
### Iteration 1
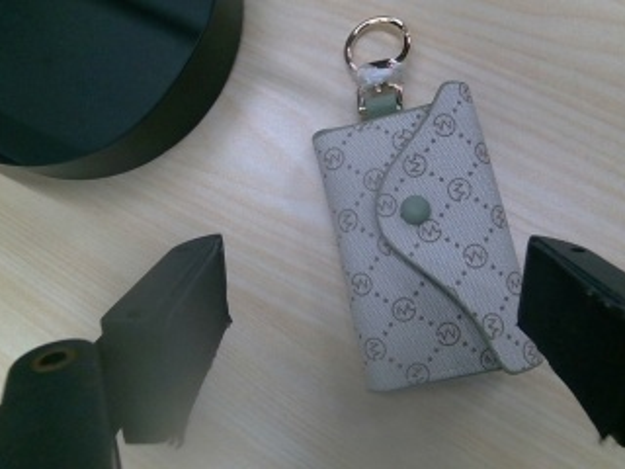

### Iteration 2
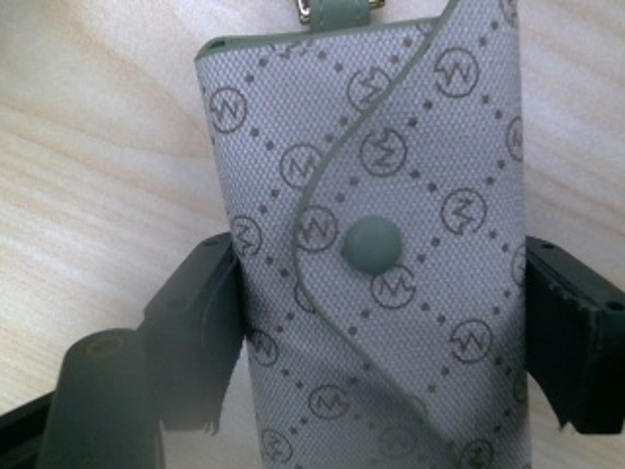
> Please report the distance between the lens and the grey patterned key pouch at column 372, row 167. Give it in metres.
About 0.069 m
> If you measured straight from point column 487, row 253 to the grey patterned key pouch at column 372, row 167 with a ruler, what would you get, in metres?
About 0.024 m
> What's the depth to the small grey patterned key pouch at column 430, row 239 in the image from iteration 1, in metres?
About 0.147 m
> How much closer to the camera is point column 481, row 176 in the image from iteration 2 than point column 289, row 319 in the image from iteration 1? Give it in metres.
0.112 m
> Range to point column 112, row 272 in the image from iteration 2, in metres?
About 0.120 m
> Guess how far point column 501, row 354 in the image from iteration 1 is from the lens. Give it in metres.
About 0.139 m
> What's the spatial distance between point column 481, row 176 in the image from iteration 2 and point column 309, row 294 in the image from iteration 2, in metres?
About 0.035 m
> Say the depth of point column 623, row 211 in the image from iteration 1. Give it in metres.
About 0.162 m
